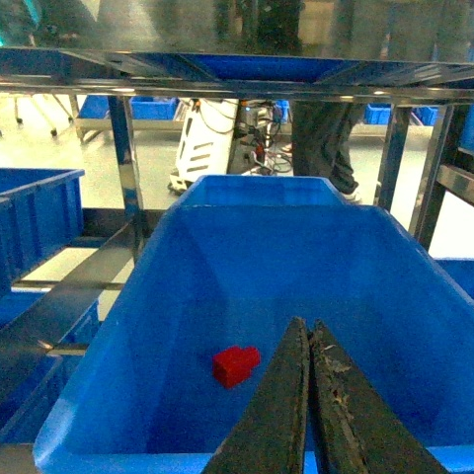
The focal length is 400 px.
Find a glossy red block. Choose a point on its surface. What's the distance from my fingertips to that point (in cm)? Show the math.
Where the fingertips would meet: pixel (298, 336), depth ~ 10.1 cm
Glossy red block: pixel (236, 363), depth ~ 48.0 cm
Forward = object depth - fingertip depth = 48.0 - 10.1 = 37.9 cm
Right of the fingertips ~ -4.2 cm
Down from the fingertips ~ 11.9 cm
Total distance = sqrt(forward**2 + right**2 + down**2) = sqrt(37.9**2 + (-4.2)**2 + 11.9**2) = 39.9 cm
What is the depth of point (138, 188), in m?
1.032
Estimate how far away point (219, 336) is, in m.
0.570
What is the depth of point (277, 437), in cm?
6.5
